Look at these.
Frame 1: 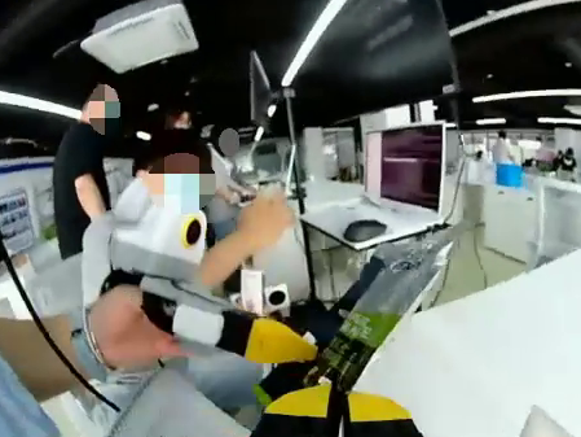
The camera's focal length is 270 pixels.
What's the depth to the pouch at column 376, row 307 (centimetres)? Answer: 12.8
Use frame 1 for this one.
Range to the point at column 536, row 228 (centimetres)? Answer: 87.4
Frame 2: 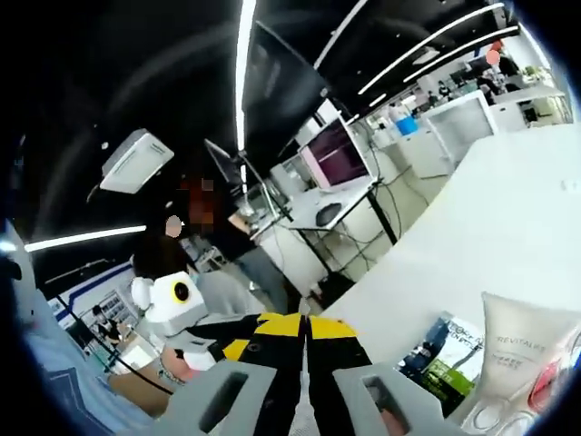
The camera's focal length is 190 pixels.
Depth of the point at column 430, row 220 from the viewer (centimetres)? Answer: 42.7
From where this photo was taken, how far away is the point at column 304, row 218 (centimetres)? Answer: 76.0
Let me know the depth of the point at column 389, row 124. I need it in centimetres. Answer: 253.6
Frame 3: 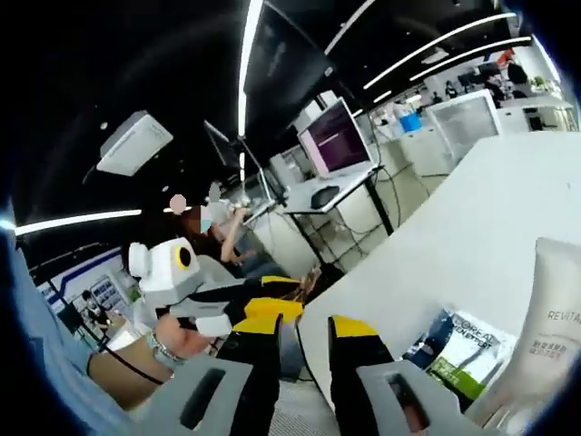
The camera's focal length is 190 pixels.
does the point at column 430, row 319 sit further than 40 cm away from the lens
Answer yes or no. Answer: no
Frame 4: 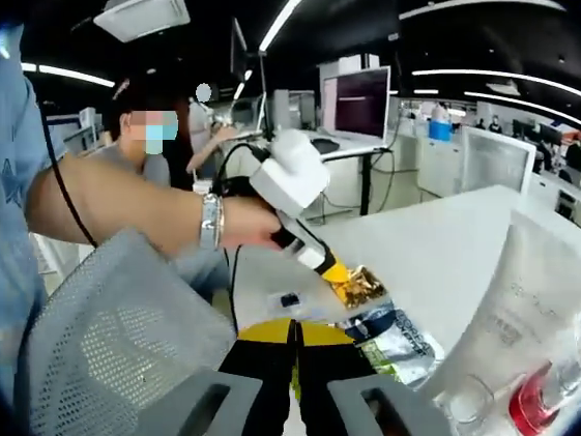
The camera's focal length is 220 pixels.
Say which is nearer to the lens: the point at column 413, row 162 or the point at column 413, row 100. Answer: point at column 413, row 162
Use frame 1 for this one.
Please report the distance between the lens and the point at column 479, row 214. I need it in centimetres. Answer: 294.0
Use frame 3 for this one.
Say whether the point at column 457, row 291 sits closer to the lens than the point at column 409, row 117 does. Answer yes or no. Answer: yes
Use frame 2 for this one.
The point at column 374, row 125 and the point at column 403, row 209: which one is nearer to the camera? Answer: point at column 403, row 209
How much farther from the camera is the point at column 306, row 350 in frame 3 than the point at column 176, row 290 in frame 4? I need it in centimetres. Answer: 8.3
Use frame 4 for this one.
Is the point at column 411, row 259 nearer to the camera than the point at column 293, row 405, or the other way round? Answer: point at column 293, row 405
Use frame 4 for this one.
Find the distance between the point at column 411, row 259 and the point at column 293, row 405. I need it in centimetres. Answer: 28.2
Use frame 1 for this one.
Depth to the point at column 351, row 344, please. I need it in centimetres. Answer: 12.5
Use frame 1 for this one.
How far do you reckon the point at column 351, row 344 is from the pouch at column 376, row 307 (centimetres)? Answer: 2.3
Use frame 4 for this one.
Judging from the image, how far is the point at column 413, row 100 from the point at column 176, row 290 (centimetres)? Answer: 542.7
